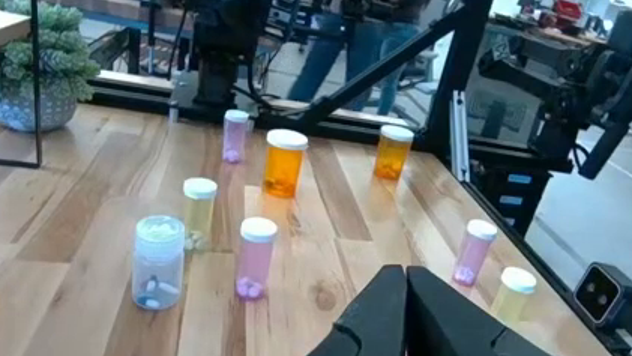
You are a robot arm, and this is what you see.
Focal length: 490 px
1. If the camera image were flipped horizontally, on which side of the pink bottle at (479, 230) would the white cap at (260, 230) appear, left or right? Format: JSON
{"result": "right"}
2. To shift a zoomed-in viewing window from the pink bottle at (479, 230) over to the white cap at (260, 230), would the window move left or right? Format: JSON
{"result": "left"}
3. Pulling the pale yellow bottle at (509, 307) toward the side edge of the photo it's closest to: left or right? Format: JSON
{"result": "right"}
